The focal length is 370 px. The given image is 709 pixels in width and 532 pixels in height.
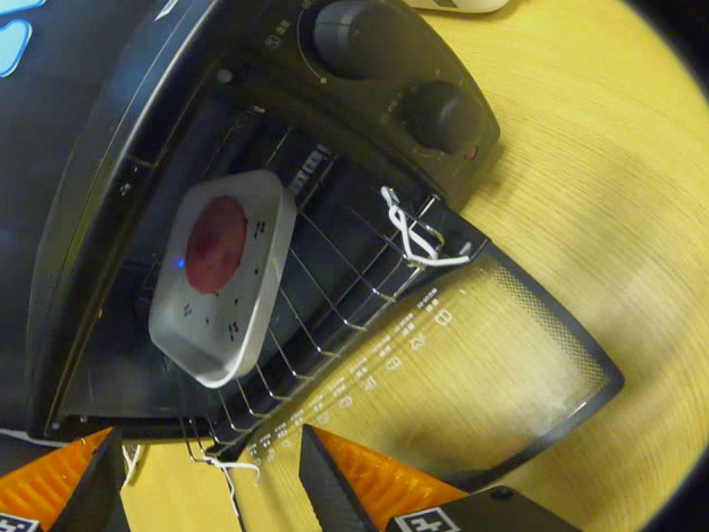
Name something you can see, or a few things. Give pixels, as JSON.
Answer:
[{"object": "toaster oven", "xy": [273, 153]}]

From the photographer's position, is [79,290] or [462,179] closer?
[79,290]

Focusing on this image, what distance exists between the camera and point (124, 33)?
36.9cm

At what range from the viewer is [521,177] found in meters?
0.21

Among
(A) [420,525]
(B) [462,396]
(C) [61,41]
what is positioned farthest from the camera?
(C) [61,41]

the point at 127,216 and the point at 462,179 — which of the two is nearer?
the point at 127,216

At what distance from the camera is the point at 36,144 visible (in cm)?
38.5

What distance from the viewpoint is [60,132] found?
0.40 m

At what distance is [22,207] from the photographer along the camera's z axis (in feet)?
1.34

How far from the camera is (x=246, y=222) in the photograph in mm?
231

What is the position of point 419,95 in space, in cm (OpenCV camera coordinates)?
(3.4, -8.1, 14.3)

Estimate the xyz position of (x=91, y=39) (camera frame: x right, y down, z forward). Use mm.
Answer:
(-330, -407, 347)

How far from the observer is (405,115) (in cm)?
14.7

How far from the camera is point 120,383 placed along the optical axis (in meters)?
0.22

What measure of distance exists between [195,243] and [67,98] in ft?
1.34

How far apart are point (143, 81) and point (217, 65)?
29 millimetres

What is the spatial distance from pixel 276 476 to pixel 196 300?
0.558 ft

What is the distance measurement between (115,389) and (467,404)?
23.6 centimetres
